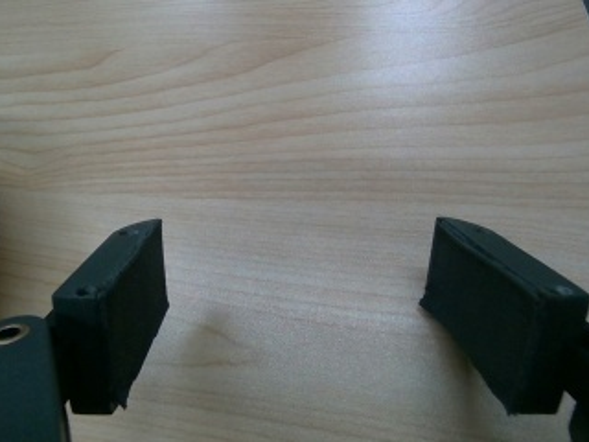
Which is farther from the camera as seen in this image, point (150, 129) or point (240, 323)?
point (150, 129)

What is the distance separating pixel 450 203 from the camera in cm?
12.3

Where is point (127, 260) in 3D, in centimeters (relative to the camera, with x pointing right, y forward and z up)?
(-3.1, 7.3, -0.7)

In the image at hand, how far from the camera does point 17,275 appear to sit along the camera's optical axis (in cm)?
12.8

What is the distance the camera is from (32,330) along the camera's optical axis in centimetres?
6.0

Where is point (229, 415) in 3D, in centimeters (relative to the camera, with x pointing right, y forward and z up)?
(-1.6, 9.9, -4.9)

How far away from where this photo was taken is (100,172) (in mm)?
148

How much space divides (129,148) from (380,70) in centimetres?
10.2

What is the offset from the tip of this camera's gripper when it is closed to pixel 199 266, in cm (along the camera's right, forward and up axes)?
(-3.0, 0.9, -0.7)

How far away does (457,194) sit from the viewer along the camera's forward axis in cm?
12.5

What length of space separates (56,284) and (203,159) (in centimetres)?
6.5

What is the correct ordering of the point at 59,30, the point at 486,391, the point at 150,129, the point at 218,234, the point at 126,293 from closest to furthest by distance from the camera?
the point at 126,293, the point at 486,391, the point at 218,234, the point at 150,129, the point at 59,30

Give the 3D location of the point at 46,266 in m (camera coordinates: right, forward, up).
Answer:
(-0.084, 0.129, -0.015)

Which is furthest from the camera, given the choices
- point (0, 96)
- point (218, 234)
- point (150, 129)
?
point (0, 96)

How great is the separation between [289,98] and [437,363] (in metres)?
0.11

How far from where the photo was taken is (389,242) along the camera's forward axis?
119mm

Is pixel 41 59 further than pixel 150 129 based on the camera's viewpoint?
Yes

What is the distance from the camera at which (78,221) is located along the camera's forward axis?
5.39 inches

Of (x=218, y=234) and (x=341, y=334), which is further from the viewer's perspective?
(x=218, y=234)

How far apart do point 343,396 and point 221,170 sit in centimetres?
8.3

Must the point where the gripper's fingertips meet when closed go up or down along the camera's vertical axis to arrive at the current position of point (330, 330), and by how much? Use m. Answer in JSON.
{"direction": "down", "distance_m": 0.023}

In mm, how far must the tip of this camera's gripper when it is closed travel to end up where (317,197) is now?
23

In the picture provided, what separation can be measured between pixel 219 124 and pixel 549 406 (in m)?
0.13

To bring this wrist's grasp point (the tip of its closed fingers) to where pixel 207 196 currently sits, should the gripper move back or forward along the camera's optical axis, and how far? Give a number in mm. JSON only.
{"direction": "forward", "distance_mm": 23}

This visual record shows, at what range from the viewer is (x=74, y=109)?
170 mm

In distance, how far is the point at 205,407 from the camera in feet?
0.33

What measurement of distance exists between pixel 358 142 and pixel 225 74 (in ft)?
0.23
